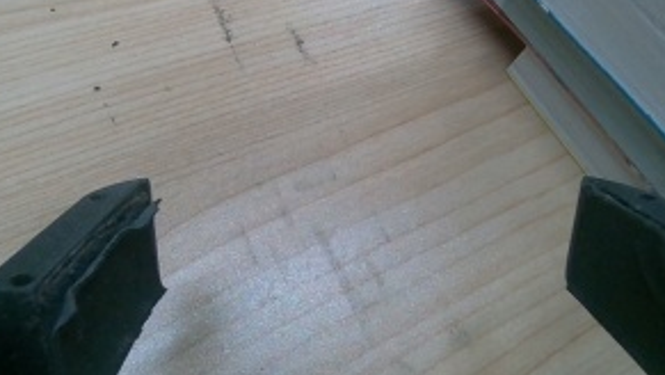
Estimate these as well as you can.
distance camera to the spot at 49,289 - 60 millimetres
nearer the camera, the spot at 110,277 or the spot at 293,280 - the spot at 110,277
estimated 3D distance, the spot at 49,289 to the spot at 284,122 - 98 millimetres
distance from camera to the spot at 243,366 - 121 millimetres
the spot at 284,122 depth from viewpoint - 151 millimetres
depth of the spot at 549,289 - 137 millimetres
